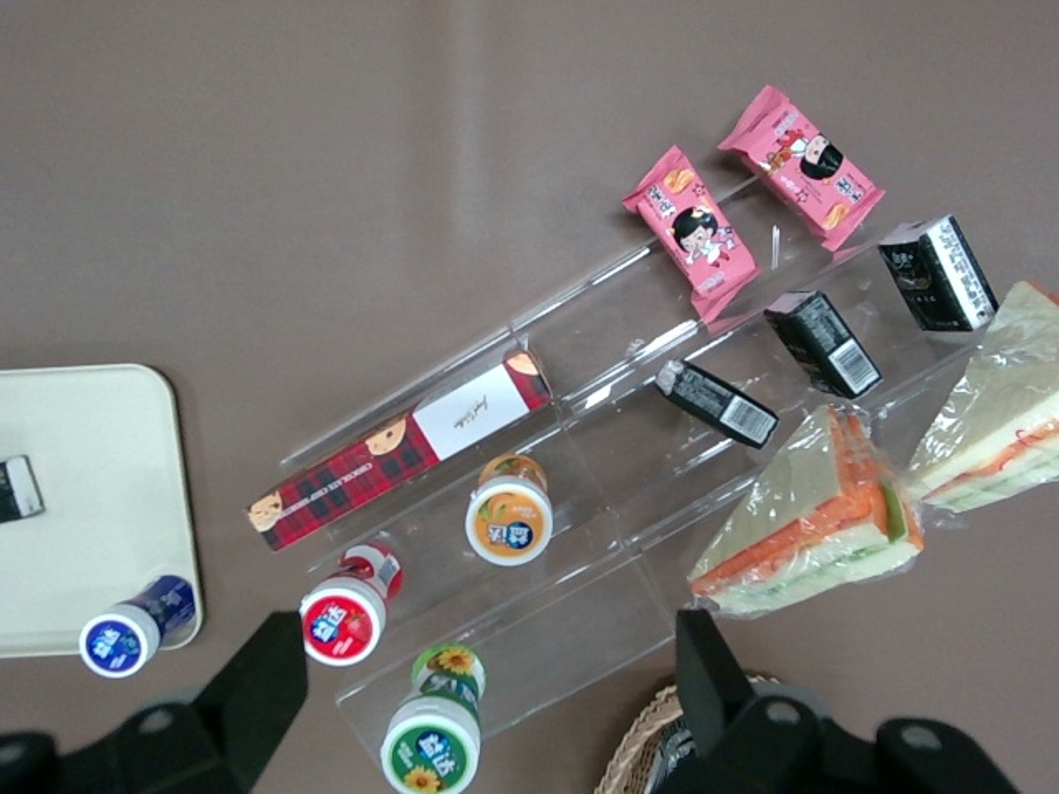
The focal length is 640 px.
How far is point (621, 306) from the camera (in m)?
0.549
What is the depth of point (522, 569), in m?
0.579
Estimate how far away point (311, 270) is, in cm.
54.6
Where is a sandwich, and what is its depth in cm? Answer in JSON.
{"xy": [824, 520], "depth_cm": 33.0}
